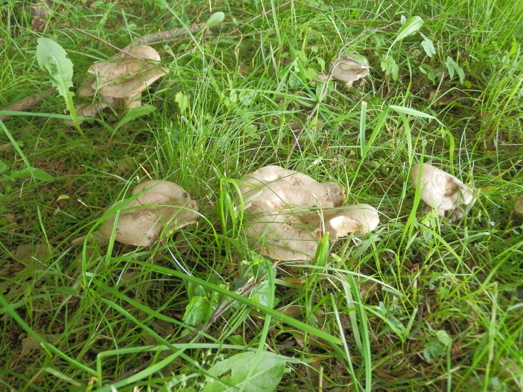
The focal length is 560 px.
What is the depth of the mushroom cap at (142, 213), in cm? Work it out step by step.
Edge pixels: (98, 239), (189, 193)
True size: about 12.7 cm
Size in the image = sqrt((189 - 98)^2 + (239 - 193)^2) = 102 px
Depth = focal length * true size / size in the image = 560 * 12.7 / 102 = 69.7 cm
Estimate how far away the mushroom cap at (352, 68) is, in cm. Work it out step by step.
Edge pixels: (331, 70), (369, 70)
True size: about 7.0 cm
Size in the image = 369 - 331 = 38 px
Depth = focal length * true size / size in the image = 560 * 7.0 / 38 = 103.2 cm
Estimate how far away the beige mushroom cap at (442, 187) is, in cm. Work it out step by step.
Edge pixels: (411, 168), (469, 204)
True size: about 8.9 cm
Size in the image = sqrt((469 - 411)^2 + (204 - 168)^2) = 68 px
Depth = focal length * true size / size in the image = 560 * 8.9 / 68 = 73.3 cm
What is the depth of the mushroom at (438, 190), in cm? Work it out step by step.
Edge pixels: (411, 167), (470, 204)
True size: about 9.0 cm
Size in the image = sqrt((470 - 411)^2 + (204 - 167)^2) = 70 px
Depth = focal length * true size / size in the image = 560 * 9.0 / 70 = 72.0 cm
